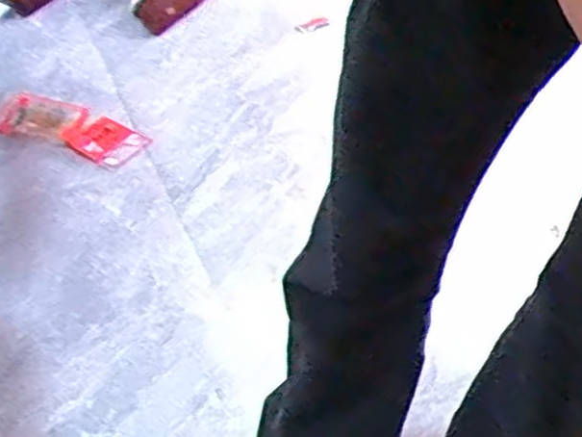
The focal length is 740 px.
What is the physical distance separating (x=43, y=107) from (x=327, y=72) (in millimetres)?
540

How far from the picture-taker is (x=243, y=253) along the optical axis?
1.159m

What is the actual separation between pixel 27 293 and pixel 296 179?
0.466 m

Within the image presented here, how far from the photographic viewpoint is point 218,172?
1301mm

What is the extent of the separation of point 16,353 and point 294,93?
69.2cm

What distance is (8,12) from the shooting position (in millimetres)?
1497

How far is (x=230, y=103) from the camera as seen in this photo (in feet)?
4.575

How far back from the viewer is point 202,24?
150.3 cm

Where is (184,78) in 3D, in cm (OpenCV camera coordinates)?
(-20.7, -27.2, 144.1)

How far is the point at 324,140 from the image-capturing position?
131.2 centimetres

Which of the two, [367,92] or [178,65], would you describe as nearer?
[367,92]

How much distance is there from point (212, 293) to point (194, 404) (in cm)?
18.2

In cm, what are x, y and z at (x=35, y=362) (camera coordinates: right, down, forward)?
(-35.4, 19.9, 103.7)

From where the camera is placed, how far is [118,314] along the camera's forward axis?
1.095 meters

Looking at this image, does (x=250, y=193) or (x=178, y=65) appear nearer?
(x=250, y=193)

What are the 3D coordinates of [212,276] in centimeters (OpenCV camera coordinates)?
(-12.0, 8.9, 113.2)

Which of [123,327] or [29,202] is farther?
[29,202]

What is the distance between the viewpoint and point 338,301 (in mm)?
654

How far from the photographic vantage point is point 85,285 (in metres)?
1.136

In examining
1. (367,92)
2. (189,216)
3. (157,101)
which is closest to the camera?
(367,92)

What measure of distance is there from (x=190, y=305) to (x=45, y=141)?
1.468 feet

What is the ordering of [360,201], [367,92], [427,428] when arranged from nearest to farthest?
[367,92] → [360,201] → [427,428]

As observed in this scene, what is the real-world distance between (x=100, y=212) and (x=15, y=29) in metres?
0.497
